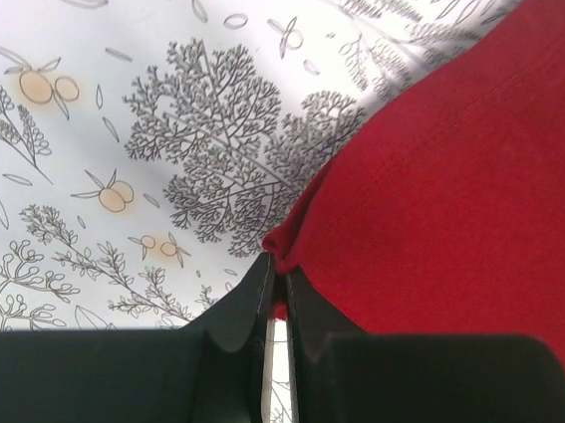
Can you estimate how far the surface at (366, 37) is from the surface at (213, 61) (mm)? Format: JSON
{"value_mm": 52}
Is the surface at (479, 399) nearer to the point the photo was taken from than the surface at (366, 37)? Format: JSON
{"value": true}
How far away from the viewer does the surface at (67, 55) sit (mm)? Format: JSON
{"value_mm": 133}
